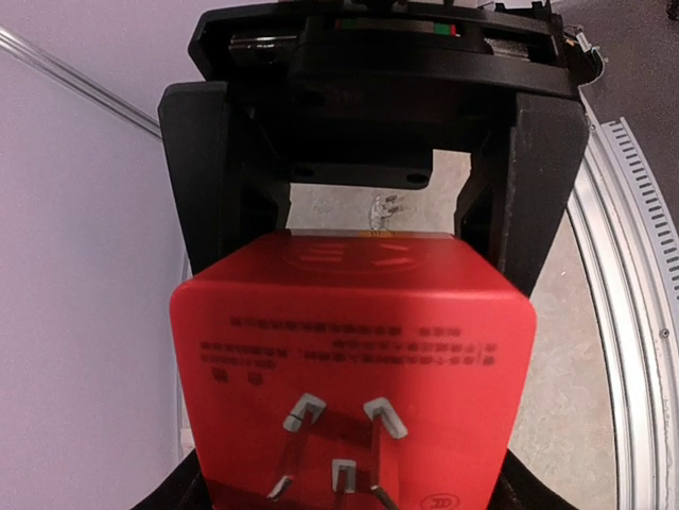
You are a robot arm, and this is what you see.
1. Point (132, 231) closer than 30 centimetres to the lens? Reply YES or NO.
NO
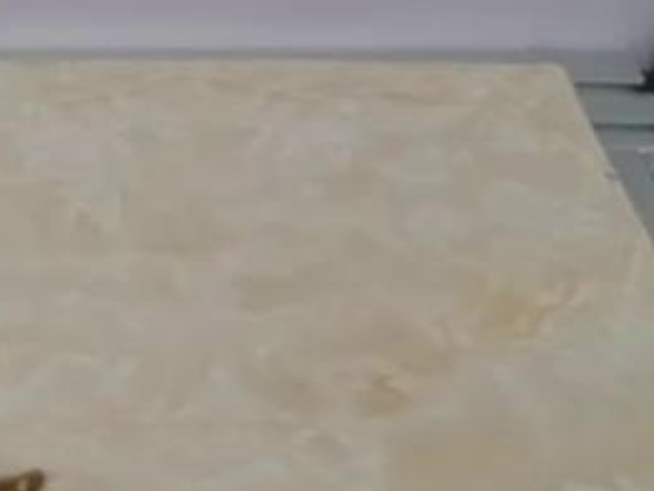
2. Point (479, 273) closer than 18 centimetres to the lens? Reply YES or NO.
NO
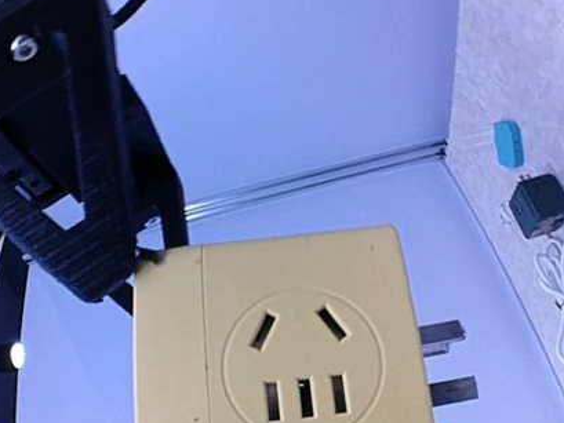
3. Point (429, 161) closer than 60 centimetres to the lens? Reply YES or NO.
NO
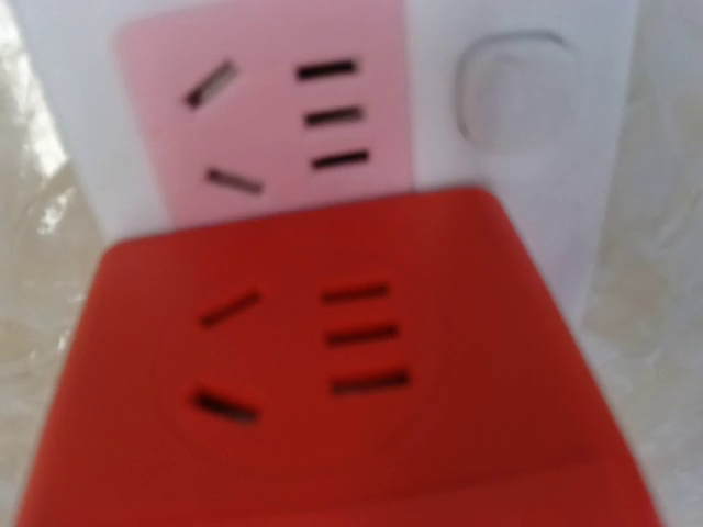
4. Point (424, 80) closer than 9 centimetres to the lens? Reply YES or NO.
YES
